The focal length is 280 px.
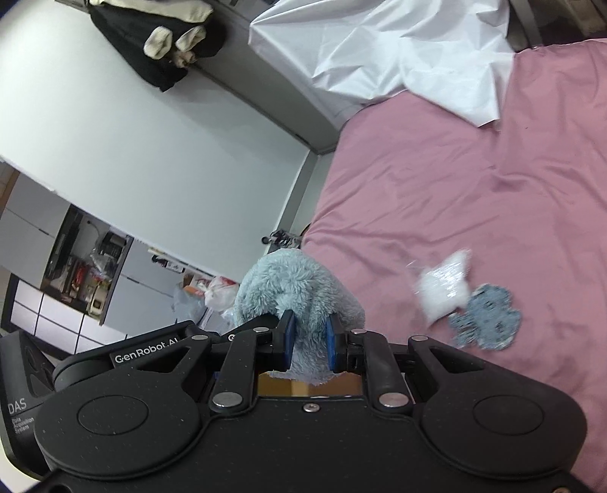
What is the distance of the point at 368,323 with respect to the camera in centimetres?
36.6

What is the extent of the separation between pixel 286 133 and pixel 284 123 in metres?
0.067

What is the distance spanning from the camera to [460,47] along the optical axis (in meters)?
0.410

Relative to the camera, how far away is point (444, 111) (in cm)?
39.7

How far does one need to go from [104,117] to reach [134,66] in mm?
287

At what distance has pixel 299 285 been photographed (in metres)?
0.141

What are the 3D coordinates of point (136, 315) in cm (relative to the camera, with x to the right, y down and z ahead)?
(-153.4, 57.1, 210.4)

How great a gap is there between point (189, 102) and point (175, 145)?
254mm

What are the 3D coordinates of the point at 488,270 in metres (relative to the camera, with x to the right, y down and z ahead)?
(0.189, 0.022, 0.261)

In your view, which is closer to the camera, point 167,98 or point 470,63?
point 470,63

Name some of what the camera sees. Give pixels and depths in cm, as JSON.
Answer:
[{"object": "plush toy", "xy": [292, 288], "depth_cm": 14.3}]

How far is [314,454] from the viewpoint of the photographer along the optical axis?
0.042 metres

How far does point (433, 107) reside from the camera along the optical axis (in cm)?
41.7

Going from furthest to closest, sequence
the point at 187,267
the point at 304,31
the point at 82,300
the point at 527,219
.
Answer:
the point at 82,300 > the point at 187,267 > the point at 304,31 > the point at 527,219

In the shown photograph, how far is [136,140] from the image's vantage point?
1.102 metres

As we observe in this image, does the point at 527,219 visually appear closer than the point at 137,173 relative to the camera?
Yes

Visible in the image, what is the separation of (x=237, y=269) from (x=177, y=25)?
1.212 metres

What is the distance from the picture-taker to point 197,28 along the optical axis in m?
0.798
